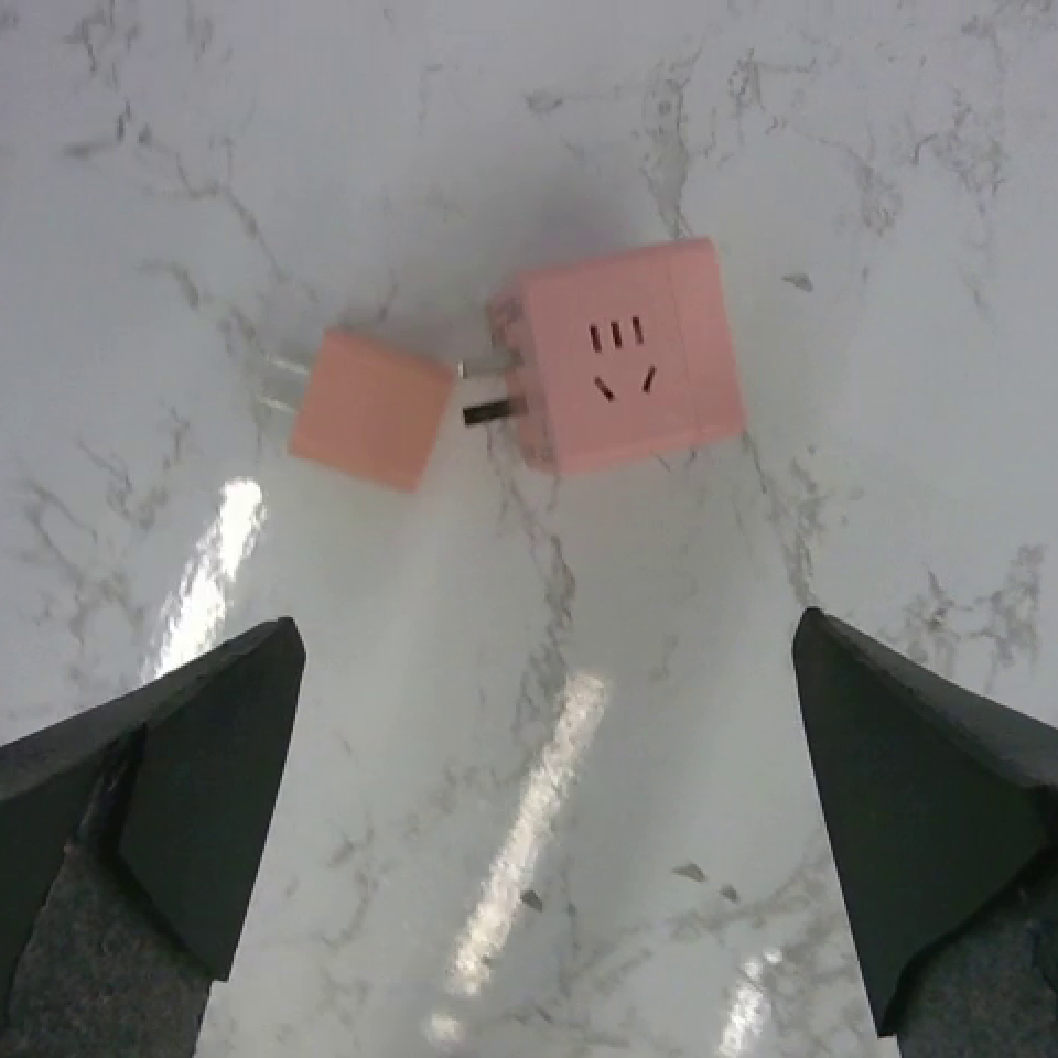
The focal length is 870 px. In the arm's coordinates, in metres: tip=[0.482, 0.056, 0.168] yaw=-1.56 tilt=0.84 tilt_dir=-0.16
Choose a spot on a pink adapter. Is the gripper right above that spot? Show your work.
Pink adapter: pixel (618, 340)
Going straight down, the gripper lands at: (468, 563)
Offset right in the picture ≈ 0.038 m
Offset up in the picture ≈ 0.068 m
Picture right, in the arm's axes = (cos(yaw), sin(yaw)) = (cos(-1.56), sin(-1.56)) = (0.011, -1.000)
Picture up, in the arm's axes = (-sin(yaw), cos(yaw)) = (1.000, 0.011)
Move = offset right × picture right + offset up × picture up = 0.038 × (0.011, -1.000) + 0.068 × (1.000, 0.011) = (0.068, -0.037) m
Target = tip + move = (0.482, 0.056) + (0.068, -0.037) = (0.550, 0.019) m
Distance to move = √(0.068² + (-0.037)²) = 0.077 m
Lined up (within 0.02 m)? 0.077 ≥ 0.02, so no
